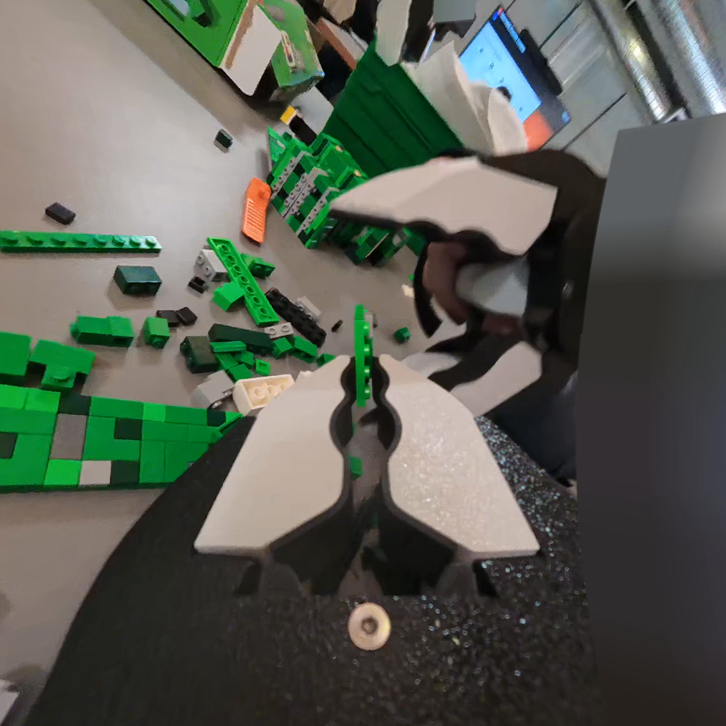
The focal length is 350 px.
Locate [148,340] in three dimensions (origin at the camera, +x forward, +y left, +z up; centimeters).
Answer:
(15.3, 9.3, 1.0)

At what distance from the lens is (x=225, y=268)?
0.21 meters

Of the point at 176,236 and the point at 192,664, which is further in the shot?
the point at 176,236

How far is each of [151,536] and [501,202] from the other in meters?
0.15

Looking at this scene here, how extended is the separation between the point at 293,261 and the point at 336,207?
0.17m

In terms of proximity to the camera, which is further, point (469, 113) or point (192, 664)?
point (469, 113)

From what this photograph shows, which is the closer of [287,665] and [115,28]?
[287,665]

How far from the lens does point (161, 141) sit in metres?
0.25

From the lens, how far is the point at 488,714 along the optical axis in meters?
0.04

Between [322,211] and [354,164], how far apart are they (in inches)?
2.20

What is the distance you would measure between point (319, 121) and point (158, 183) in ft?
1.37

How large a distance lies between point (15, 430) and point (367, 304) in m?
0.26

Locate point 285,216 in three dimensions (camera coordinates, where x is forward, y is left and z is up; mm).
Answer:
(305, 65, 124)

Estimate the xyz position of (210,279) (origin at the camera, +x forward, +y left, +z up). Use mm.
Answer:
(204, 87, 48)

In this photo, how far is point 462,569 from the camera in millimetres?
58

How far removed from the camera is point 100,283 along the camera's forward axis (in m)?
0.16

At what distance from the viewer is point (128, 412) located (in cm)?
12.8

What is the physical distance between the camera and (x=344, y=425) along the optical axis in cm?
10.1

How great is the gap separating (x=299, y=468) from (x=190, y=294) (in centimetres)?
14.9

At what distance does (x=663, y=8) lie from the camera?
3.58 m

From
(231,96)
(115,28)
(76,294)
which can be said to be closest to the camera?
(76,294)

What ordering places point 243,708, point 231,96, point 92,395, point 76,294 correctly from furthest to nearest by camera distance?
point 231,96 → point 76,294 → point 92,395 → point 243,708

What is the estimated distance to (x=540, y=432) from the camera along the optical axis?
12.75 inches
